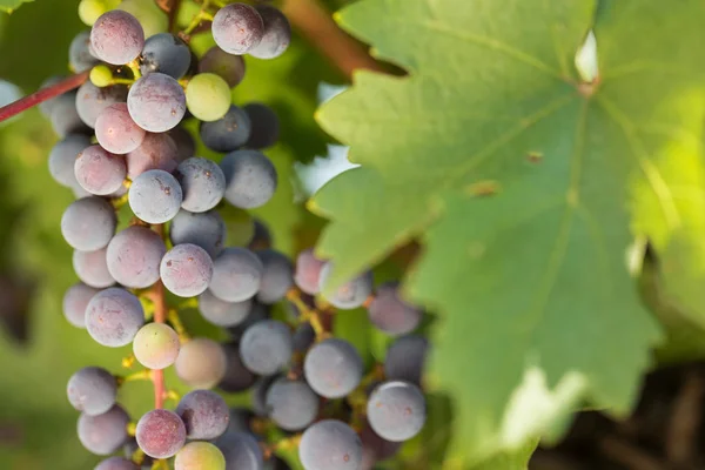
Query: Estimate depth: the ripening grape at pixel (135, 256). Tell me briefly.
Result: The ripening grape at pixel (135, 256) has a depth from the camera of 29.7 centimeters.
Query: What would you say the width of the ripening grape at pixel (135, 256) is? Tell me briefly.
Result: Width-wise, the ripening grape at pixel (135, 256) comes in at 1.4 centimeters.
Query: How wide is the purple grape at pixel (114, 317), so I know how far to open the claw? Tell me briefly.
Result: For the purple grape at pixel (114, 317), the width is 1.3 centimeters.
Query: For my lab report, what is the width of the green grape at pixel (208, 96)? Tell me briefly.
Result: Edge to edge, the green grape at pixel (208, 96) spans 1.1 centimeters.
